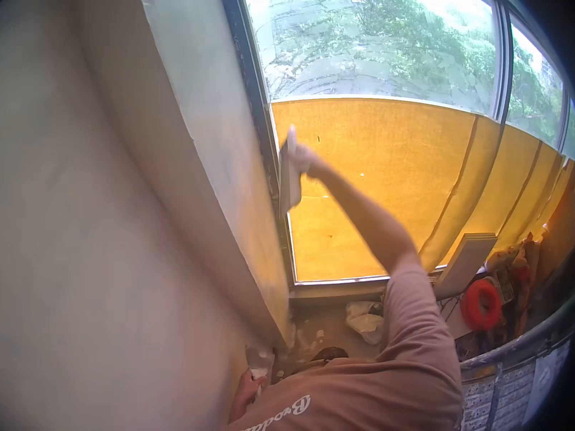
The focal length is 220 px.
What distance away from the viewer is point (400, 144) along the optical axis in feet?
2.439

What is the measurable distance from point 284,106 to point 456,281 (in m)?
1.688

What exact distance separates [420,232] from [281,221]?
79.3 cm

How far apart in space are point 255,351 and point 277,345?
770 mm

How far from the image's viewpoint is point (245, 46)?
0.478m

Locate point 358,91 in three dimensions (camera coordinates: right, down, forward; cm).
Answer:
(24.6, -40.6, 61.9)

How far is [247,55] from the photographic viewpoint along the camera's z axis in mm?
499

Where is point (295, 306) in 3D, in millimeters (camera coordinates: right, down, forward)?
(77, 688, 1584)

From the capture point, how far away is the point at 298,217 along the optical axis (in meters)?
1.056

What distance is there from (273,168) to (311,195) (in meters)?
0.251

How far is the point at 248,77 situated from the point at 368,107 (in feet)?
1.321

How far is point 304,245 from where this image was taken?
3.984 ft

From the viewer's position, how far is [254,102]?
62.5 centimetres

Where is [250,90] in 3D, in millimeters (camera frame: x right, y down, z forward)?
(-101, -385, 592)

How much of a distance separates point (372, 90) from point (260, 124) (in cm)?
39.8

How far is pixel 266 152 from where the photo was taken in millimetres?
767

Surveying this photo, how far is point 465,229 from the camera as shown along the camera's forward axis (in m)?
0.971

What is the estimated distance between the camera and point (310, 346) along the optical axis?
4.632 feet
